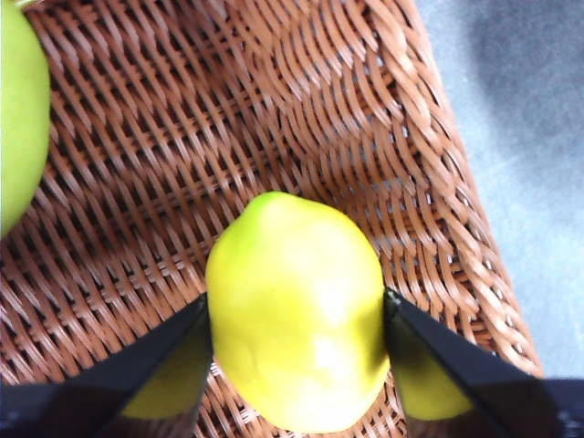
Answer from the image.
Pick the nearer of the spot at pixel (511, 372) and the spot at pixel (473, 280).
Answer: The spot at pixel (511, 372).
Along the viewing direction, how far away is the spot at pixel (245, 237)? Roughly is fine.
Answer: The spot at pixel (245, 237) sits about 115 mm away.
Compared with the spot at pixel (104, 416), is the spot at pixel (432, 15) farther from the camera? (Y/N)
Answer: Y
